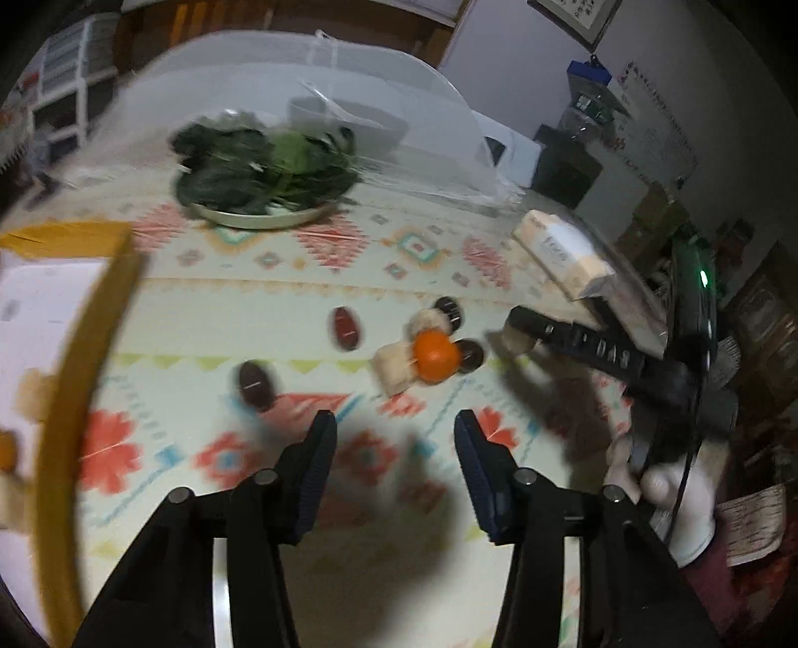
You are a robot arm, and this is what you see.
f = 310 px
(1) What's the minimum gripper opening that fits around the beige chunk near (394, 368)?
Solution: 2.4 cm
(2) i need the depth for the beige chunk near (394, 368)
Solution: 17.5 cm
